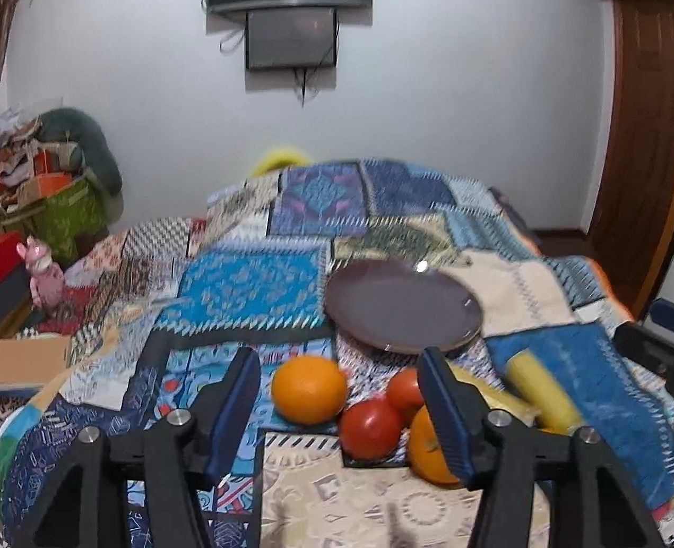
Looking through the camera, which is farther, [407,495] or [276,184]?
[276,184]

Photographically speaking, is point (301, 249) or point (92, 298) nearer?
point (301, 249)

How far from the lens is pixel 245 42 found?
1.111 m

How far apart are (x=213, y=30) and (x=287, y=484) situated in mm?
1635

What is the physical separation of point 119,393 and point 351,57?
153.0 centimetres

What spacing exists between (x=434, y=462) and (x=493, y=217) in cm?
64.9

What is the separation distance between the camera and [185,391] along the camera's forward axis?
290 millimetres

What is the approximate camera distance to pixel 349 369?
308 mm

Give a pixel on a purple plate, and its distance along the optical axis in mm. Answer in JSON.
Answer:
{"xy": [403, 306], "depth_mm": 399}

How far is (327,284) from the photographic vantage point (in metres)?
0.397

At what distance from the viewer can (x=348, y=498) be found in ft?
0.599

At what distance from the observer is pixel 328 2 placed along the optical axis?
41.38 inches

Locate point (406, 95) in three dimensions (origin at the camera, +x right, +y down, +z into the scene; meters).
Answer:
(0.338, -0.868, 1.392)

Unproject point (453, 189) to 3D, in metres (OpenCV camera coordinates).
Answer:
(0.287, -0.209, 0.751)

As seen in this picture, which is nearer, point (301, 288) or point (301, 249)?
point (301, 288)

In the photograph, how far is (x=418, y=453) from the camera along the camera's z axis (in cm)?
20.0

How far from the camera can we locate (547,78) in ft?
4.483

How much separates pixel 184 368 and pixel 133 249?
73.8 centimetres

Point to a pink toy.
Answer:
(44, 273)
